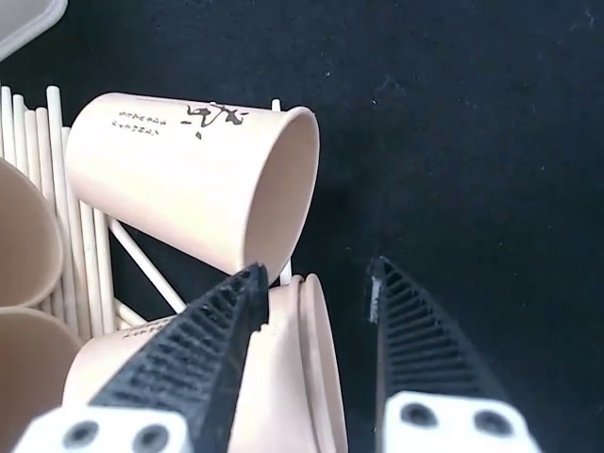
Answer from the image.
Find the depth of pixel x=585, y=36. Tell me briefly.
Maybe 0.221 m.

distance from camera to pixel x=336, y=260? Tell me briefly.
Approximately 0.209 m.

Say the depth of pixel x=563, y=202. Tell me briefly.
It's about 0.206 m away.

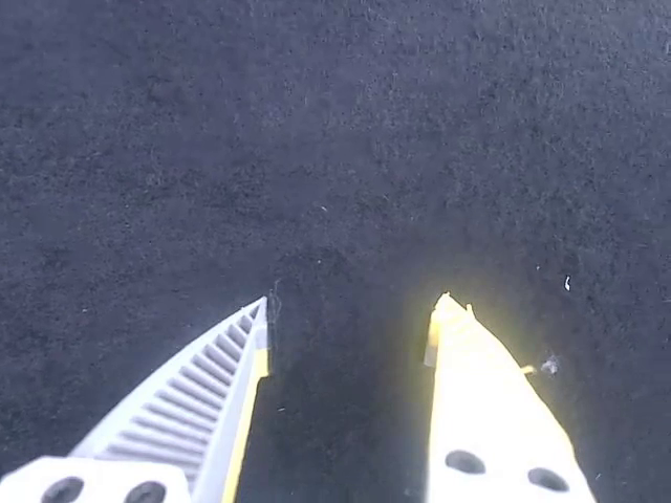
Find the depth of pixel x=329, y=25. Tell me briefly.
Maybe 0.162 m.

distance from camera to pixel x=102, y=160? Tell me briefly.
Approximately 0.143 m.

Say the depth of pixel x=489, y=276. Tell me briefly.
It's about 0.191 m away.

